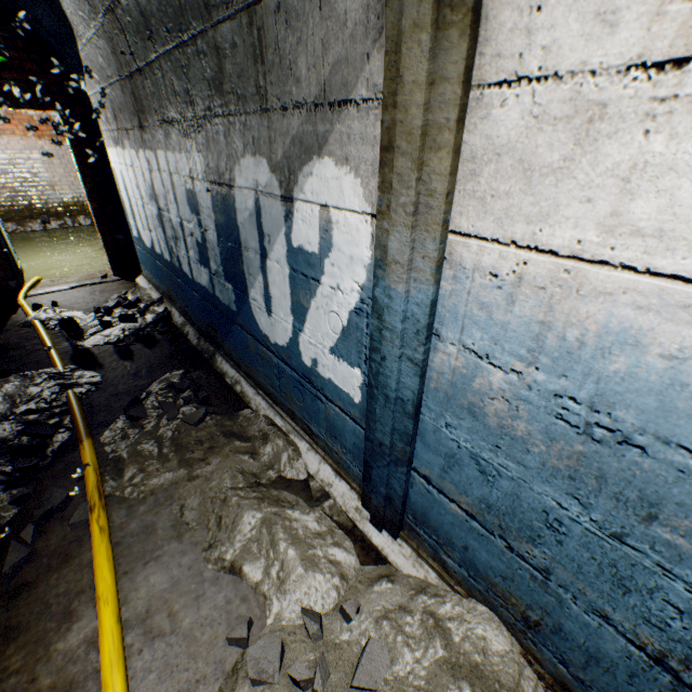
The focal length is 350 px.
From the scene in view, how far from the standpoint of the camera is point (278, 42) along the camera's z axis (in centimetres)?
128

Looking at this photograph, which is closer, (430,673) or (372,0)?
(372,0)

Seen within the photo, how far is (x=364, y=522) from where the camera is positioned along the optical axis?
6.06 feet

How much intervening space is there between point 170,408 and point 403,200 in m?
2.42

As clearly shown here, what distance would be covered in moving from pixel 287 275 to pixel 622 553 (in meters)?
1.63

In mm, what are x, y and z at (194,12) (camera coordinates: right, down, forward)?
(-713, -1567, 1625)

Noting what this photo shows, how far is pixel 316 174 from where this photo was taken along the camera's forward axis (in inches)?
53.7

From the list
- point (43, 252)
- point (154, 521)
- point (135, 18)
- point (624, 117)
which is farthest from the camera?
point (43, 252)

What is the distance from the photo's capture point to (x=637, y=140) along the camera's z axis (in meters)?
0.64

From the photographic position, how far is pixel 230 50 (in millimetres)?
1530

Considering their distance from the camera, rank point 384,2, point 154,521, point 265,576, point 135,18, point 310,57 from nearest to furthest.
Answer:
1. point 384,2
2. point 310,57
3. point 265,576
4. point 154,521
5. point 135,18

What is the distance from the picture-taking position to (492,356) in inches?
39.8

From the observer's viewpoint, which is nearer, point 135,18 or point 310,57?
point 310,57

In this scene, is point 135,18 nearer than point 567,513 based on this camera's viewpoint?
No

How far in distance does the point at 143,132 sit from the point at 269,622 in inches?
141

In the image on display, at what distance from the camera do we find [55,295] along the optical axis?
4.69m

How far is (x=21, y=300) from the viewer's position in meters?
4.39

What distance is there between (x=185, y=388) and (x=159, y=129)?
78.0 inches

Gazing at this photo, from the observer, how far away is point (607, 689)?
3.51 feet

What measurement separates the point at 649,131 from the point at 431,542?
157cm

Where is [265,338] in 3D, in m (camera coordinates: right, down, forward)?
(-0.53, -0.05, 2.28)

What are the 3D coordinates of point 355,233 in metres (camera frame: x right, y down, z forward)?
(0.03, -0.42, 1.30)

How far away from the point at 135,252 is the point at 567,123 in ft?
18.2
